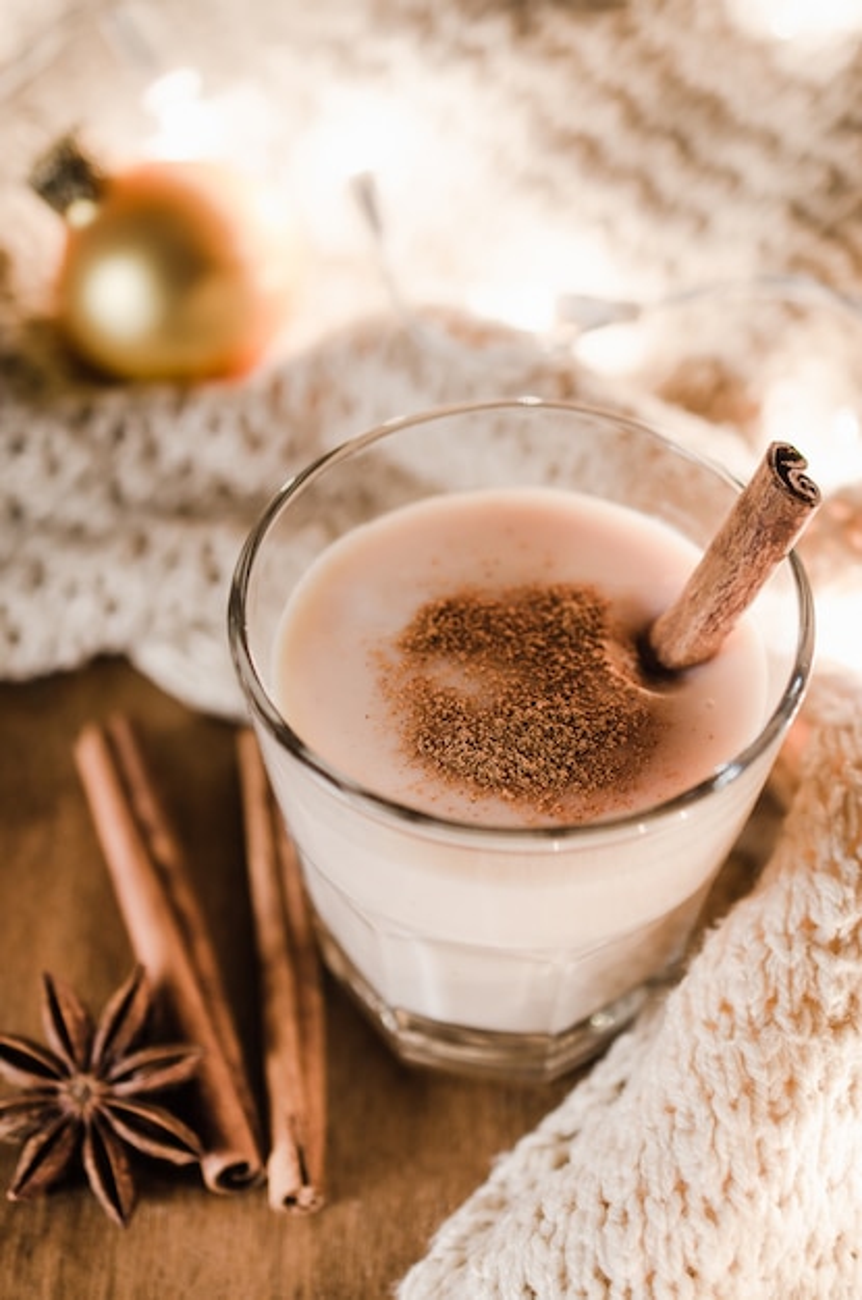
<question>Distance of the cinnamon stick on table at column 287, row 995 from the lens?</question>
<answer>331 millimetres</answer>
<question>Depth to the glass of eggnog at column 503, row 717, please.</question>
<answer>291 millimetres</answer>
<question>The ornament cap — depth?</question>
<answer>366 millimetres</answer>
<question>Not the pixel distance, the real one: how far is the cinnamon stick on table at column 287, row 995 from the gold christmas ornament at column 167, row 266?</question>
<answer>136 millimetres</answer>
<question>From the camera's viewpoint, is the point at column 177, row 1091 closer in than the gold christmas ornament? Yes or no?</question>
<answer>Yes</answer>
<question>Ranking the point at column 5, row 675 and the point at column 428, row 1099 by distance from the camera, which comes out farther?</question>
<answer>The point at column 5, row 675</answer>
